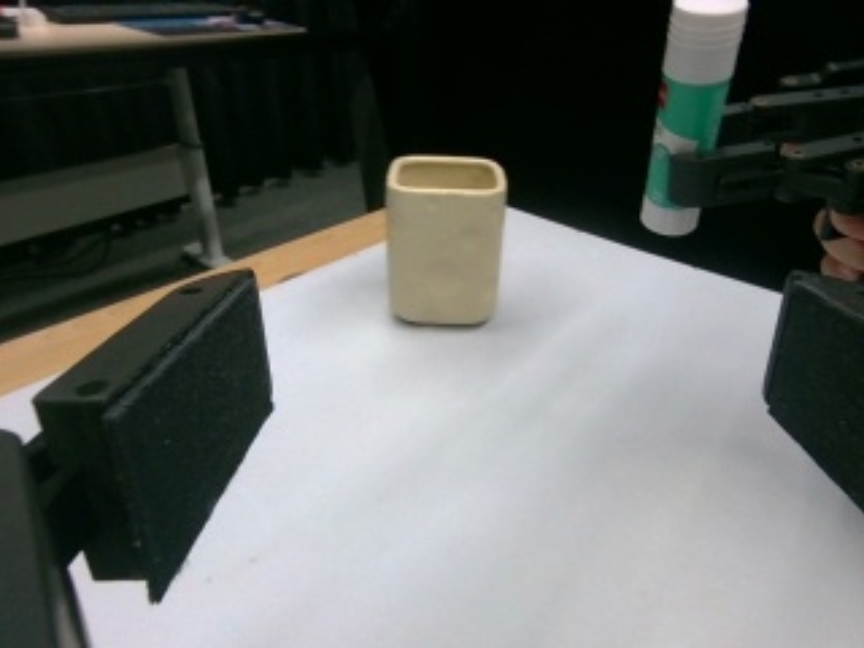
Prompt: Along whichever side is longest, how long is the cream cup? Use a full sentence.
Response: The longest side of the cream cup is approximately 12.9 centimetres.

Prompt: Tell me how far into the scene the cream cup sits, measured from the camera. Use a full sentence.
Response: The cream cup appears at a camera distance of 39.9 centimetres.

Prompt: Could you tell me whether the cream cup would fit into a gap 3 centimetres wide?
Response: no

